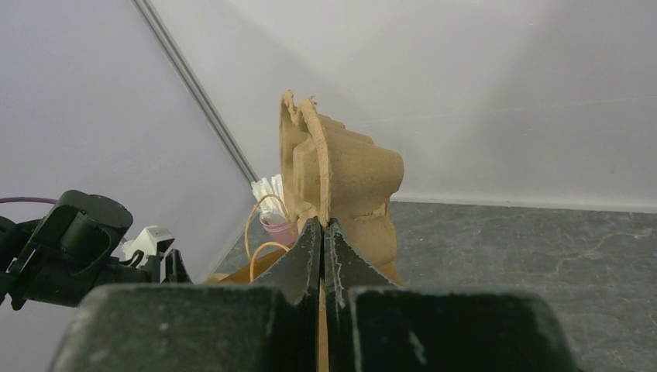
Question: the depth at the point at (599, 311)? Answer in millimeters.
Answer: About 548 mm from the camera.

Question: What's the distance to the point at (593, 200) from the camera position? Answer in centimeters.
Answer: 69.8 cm.

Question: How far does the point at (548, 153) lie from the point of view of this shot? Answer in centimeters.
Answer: The camera is 68.2 cm from the point at (548, 153).

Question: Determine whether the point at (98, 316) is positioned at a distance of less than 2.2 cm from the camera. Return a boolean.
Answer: False

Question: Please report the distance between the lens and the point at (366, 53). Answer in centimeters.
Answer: That's 71.2 cm.

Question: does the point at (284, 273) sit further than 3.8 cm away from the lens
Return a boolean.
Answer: True

